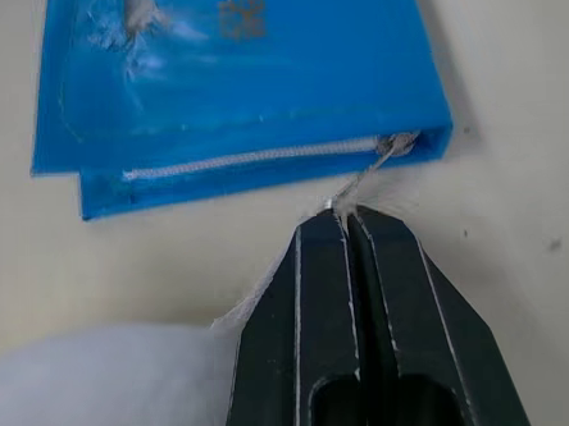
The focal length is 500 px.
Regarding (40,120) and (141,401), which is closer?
(141,401)

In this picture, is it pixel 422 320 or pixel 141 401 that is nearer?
pixel 422 320

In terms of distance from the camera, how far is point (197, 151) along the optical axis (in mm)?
106

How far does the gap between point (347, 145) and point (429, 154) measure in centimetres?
1.9

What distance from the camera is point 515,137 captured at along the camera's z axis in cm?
11.3

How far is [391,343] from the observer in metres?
0.060

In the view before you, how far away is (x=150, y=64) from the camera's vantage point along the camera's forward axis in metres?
0.112

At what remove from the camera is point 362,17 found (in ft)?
0.373

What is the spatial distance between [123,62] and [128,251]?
43 millimetres

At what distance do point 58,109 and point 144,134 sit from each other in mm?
21

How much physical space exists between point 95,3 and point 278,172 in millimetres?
62

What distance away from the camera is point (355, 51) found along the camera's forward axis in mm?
110

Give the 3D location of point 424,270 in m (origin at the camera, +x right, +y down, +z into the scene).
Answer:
(0.019, 0.008, 0.069)

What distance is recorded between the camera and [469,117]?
11.5 cm

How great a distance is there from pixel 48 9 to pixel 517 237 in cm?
12.5

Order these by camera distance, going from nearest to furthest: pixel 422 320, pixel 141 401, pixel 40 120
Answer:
pixel 422 320 → pixel 141 401 → pixel 40 120

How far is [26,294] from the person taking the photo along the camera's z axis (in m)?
0.106

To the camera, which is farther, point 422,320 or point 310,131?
point 310,131

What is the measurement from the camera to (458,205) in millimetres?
108

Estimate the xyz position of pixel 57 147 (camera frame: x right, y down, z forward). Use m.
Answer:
(-0.049, -0.014, 0.108)

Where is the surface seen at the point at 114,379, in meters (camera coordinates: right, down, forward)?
(-0.030, 0.029, 0.089)

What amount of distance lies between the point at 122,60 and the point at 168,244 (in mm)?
43

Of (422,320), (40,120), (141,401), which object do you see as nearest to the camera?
(422,320)
